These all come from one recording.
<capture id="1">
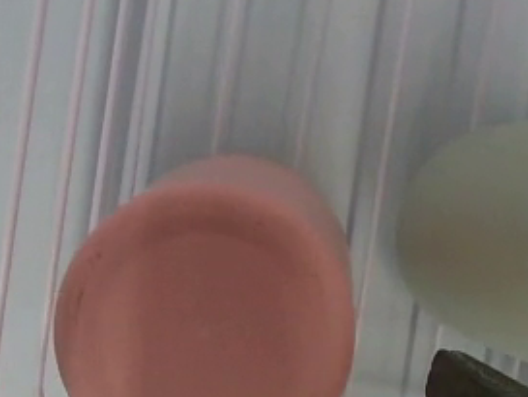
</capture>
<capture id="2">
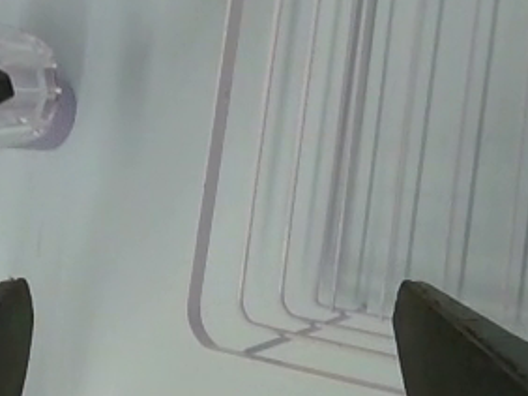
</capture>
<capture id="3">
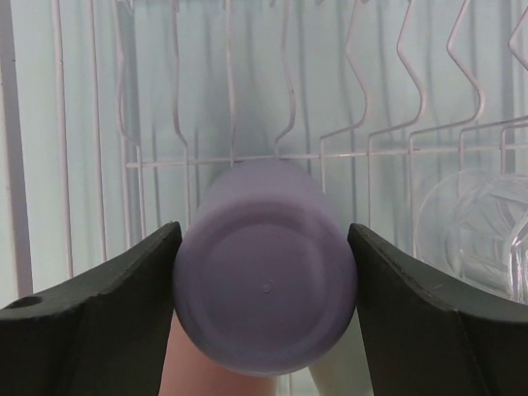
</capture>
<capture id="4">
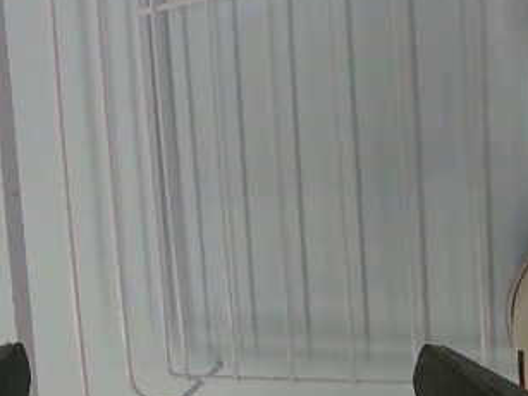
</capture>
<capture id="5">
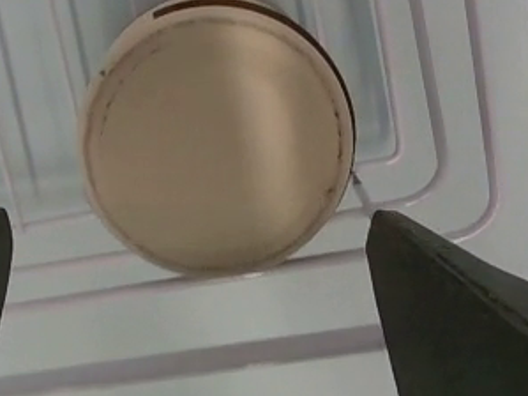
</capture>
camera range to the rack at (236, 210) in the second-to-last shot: 14.2 in
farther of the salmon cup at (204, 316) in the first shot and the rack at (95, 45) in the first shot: the rack
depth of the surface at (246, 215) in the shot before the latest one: 14.1 in
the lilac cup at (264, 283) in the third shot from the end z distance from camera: 4.7 in
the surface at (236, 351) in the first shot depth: 5.8 in
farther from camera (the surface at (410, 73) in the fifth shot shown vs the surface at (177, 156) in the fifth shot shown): the surface at (410, 73) in the fifth shot shown
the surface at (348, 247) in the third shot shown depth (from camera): 4.8 in
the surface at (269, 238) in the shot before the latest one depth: 13.9 in
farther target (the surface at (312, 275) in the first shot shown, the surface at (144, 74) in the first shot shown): the surface at (144, 74) in the first shot shown
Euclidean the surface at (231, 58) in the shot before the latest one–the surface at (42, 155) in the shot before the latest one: 5.5 in
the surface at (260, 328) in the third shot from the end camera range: 4.7 in
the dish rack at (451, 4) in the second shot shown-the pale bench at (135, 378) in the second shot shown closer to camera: the dish rack
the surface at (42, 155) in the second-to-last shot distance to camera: 16.3 in
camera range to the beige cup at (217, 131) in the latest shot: 6.2 in
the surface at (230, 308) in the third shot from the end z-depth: 4.7 in
